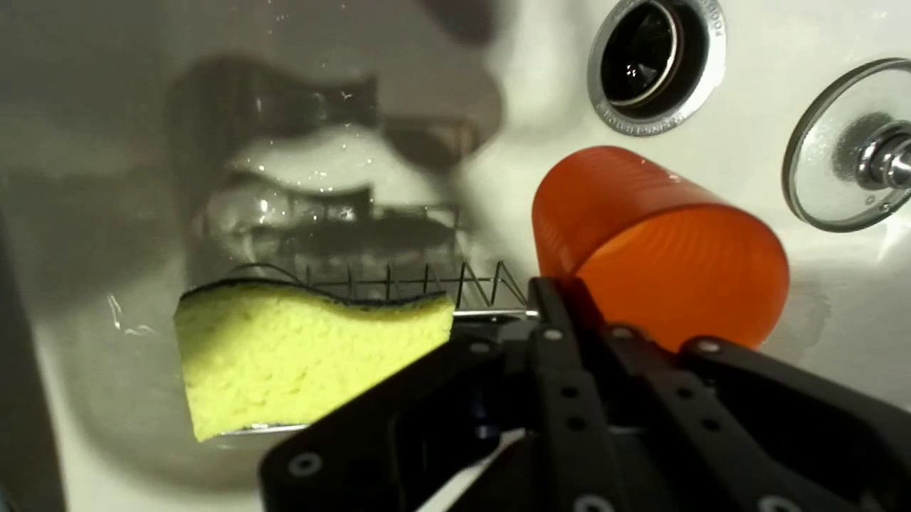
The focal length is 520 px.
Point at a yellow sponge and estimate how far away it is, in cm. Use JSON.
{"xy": [286, 349], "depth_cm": 22.4}
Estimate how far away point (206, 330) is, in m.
0.210
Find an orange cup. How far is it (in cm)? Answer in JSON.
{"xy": [675, 258], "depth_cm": 20.0}
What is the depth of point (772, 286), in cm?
17.0
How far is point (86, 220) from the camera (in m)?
0.324
